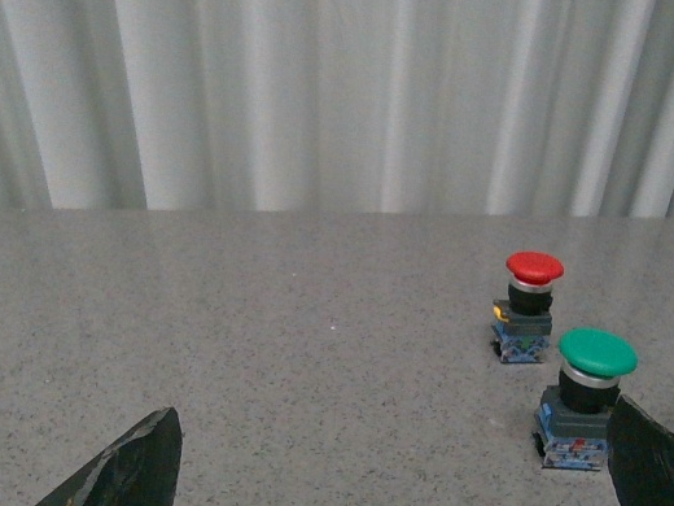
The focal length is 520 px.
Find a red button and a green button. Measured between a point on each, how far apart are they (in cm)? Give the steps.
Red button: at (533, 267), depth ≈ 35.0 cm
Green button: at (602, 354), depth ≈ 26.0 cm
Gap across the image ≈ 5.1 cm
Depth gap = 35.0 − 26.0 = 9.0 cm
Total distance = √(gap across the image² + depth gap²) = √(5.1² + 9.0²) = 10.3 cm
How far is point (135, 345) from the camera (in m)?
0.396
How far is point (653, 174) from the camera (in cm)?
65.0
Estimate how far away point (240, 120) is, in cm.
63.2
